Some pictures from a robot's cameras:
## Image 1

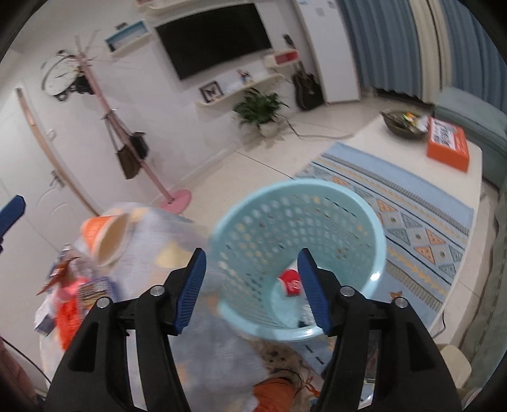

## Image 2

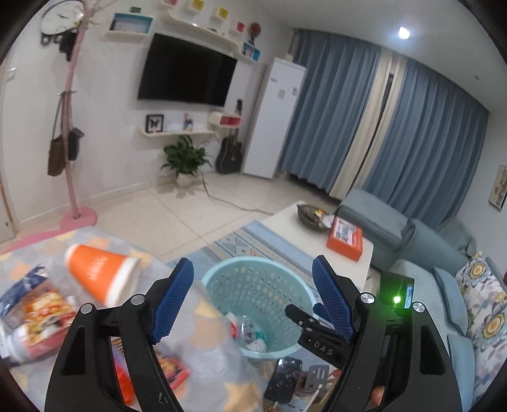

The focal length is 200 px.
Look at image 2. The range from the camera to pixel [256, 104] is 249.7 centimeters.
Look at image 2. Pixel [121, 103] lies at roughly 114.9 centimeters from the camera.
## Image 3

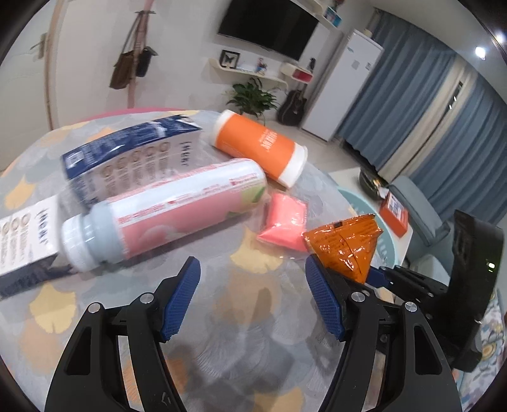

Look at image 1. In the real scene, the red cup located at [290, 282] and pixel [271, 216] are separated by 17.3 centimeters, point to point.
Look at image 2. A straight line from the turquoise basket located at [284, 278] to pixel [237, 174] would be 235.6 centimeters long.
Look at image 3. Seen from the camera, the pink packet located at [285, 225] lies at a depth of 17.1 centimeters.
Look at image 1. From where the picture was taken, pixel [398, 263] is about 38.3 centimeters away.
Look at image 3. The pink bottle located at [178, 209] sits 12.8 centimeters from the camera.
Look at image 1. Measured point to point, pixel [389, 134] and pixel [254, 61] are 160.2 centimeters apart.
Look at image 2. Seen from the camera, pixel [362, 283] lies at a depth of 85.5 centimeters.
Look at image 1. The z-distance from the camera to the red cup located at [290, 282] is 43.1 centimeters.
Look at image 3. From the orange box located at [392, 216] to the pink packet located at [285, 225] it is 111.4 centimeters.
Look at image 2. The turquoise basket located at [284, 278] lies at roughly 47.8 centimeters from the camera.
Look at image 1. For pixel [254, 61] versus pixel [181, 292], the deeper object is pixel [254, 61].
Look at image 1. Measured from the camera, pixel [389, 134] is 73.1 centimeters away.
